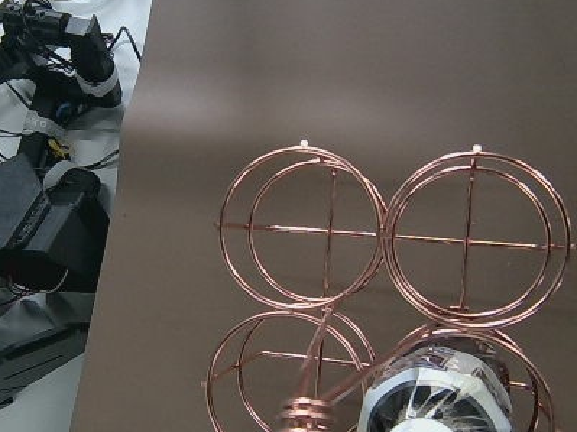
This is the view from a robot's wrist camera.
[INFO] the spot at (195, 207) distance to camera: 54.2 centimeters.
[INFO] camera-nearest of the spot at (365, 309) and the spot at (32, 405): The spot at (365, 309).
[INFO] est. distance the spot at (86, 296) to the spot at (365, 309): 29.6 centimeters.
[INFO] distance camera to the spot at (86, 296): 65.2 centimeters.
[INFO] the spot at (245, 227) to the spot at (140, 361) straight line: 13.8 centimeters.
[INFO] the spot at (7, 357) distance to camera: 51.1 centimeters.
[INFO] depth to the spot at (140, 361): 53.2 centimeters.
